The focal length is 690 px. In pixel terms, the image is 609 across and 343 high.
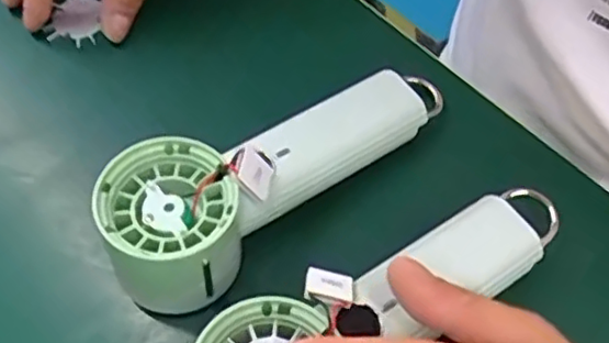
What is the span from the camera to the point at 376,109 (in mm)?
364

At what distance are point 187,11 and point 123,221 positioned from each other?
17.3 cm

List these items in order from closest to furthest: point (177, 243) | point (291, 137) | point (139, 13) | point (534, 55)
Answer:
1. point (177, 243)
2. point (291, 137)
3. point (534, 55)
4. point (139, 13)

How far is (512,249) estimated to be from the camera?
1.064ft

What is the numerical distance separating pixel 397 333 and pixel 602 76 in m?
0.16

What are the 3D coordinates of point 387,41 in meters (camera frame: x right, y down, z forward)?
(0.051, -0.080, 0.422)

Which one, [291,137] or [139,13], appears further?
[139,13]

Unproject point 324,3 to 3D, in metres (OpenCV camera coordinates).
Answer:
(0.012, -0.104, 0.427)

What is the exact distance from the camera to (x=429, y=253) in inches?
12.67

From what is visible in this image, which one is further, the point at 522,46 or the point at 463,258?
the point at 522,46

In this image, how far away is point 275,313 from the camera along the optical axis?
0.28 meters

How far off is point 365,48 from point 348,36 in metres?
0.01

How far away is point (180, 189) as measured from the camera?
1.052 ft

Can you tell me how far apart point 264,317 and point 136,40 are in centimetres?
22.3

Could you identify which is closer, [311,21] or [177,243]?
[177,243]

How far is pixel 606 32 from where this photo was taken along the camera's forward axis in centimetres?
31.8

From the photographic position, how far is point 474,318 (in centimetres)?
24.7

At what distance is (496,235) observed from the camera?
1.075 ft

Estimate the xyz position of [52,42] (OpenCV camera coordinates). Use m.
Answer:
(-0.158, -0.081, 0.431)

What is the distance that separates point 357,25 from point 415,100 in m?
0.08

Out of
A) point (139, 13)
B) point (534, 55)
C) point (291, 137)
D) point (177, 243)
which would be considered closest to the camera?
point (177, 243)

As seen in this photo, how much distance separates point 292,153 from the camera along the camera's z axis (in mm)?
341

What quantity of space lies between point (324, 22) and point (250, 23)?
0.05 metres
